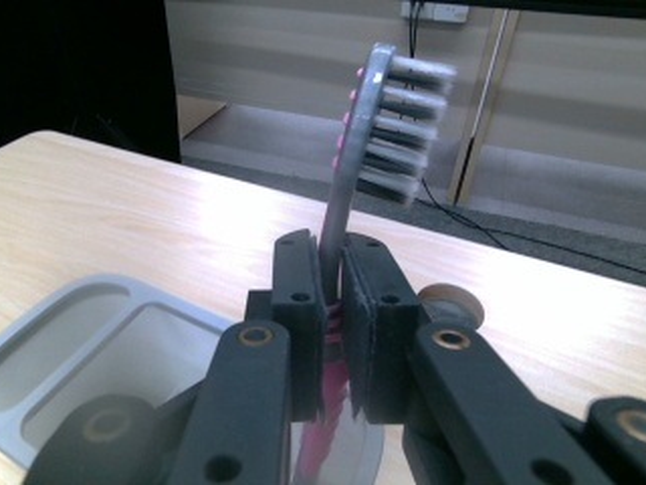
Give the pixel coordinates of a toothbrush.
[382, 122]

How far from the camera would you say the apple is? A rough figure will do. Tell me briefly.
I can't tell, because I don't see any apple.

